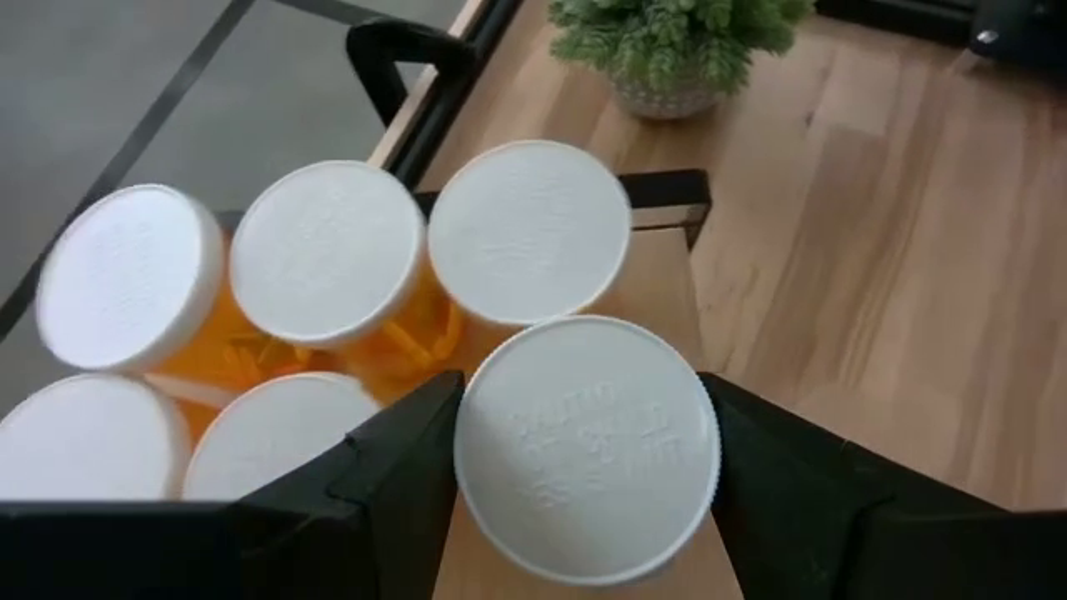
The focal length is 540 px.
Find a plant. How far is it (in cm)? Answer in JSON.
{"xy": [642, 40], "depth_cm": 25.7}
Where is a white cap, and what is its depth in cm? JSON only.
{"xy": [530, 209], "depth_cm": 10.5}
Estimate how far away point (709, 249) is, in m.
0.325
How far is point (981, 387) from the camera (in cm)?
28.5
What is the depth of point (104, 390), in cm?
11.0
